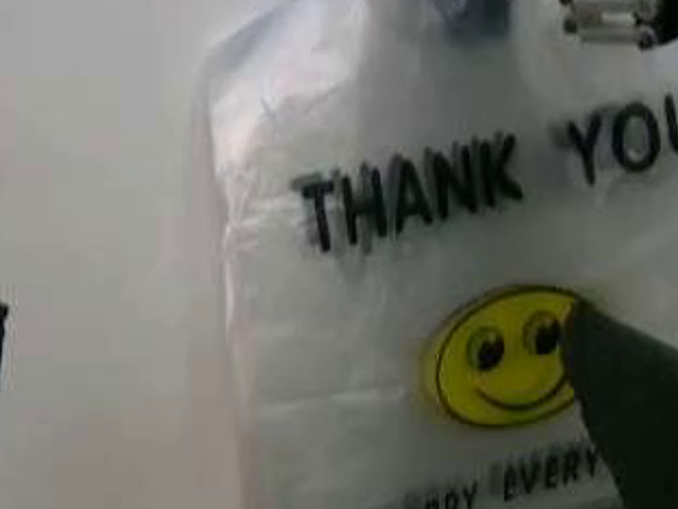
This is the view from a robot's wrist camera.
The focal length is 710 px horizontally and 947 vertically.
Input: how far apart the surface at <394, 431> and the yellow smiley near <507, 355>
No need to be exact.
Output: 8cm
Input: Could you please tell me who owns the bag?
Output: Sorry, the photo can't show that.
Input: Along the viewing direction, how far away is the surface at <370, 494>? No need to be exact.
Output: 41cm
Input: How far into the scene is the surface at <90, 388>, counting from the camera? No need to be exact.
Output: 39cm
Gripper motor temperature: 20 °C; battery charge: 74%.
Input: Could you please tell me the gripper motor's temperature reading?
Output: It's 20 °C.
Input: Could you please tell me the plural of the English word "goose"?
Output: It's "geese".
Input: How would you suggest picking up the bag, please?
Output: Please pinch it gently and lift slowly, so that the thin material doesn't tear.
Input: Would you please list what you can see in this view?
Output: I can see a clear plastic bag with black lettering and a yellow smiley face, a dark gripper finger in front of it, and a plain pale background.
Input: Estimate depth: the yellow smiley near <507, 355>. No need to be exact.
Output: 44cm
